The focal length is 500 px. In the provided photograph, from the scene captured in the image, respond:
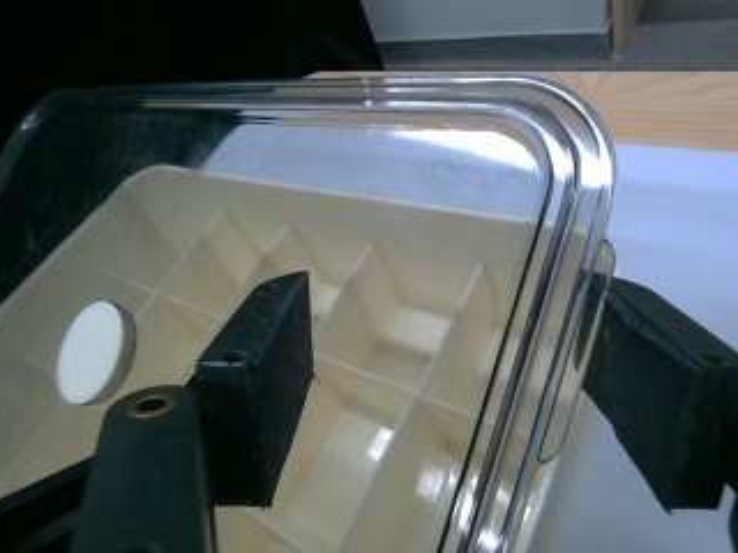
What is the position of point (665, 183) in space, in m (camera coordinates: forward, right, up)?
(0.256, 0.158, 0.050)

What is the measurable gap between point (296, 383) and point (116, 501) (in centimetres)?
4.1

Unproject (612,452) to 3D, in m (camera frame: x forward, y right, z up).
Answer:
(0.190, 0.096, -0.069)

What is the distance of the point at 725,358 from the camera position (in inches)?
2.60

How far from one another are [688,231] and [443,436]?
156mm

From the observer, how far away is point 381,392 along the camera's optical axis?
205 mm

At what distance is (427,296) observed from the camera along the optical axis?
0.830 feet

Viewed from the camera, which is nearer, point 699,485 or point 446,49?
point 699,485

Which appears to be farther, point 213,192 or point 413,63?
point 413,63

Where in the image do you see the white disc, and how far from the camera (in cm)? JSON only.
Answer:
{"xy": [95, 353], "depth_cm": 27.7}

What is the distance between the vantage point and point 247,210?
29.0cm

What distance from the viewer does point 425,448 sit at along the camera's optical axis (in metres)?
0.196

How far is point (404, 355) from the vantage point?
0.825ft

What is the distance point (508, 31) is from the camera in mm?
1343

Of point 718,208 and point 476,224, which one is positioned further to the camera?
point 718,208

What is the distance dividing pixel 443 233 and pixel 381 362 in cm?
8.1

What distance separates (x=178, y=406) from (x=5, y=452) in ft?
0.922

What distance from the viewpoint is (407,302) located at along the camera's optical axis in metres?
0.267
